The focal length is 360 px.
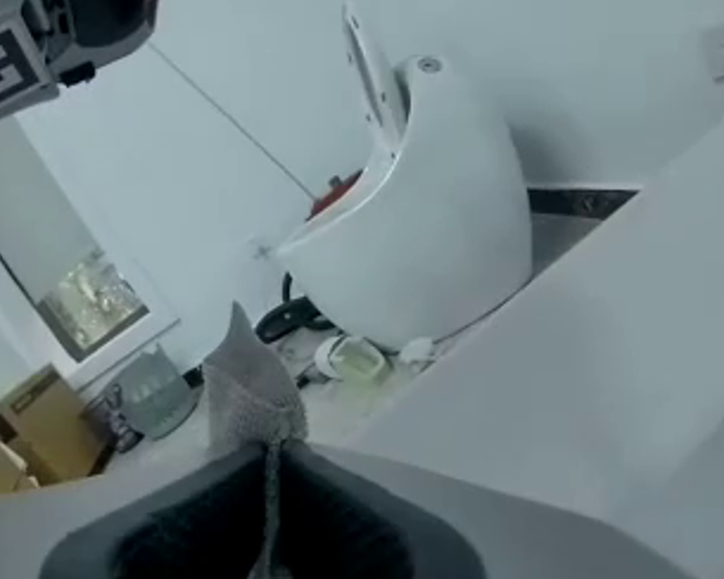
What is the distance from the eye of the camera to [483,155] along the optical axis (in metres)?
0.789

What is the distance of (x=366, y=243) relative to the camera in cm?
84.1

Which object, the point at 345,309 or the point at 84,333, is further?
the point at 84,333

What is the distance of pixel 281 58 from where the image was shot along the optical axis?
1422 millimetres

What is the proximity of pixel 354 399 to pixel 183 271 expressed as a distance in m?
1.109

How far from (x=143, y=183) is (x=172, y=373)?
924 mm

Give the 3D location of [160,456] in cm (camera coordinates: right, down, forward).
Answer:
(-79.9, 71.4, 126.6)

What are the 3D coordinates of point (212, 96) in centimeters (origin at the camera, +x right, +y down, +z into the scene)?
(-65.6, -89.6, 141.6)

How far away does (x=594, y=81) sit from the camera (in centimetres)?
70.9

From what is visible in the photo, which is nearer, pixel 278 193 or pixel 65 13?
pixel 65 13

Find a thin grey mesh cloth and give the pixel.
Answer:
(255, 392)

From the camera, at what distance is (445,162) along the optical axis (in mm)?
780

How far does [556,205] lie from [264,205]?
1180 millimetres

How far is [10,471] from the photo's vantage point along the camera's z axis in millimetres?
793

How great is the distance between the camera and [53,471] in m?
1.078

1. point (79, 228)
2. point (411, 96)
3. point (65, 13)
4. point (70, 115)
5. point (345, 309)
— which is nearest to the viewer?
point (65, 13)

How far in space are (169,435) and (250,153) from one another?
4.393 ft

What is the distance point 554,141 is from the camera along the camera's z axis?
0.979m
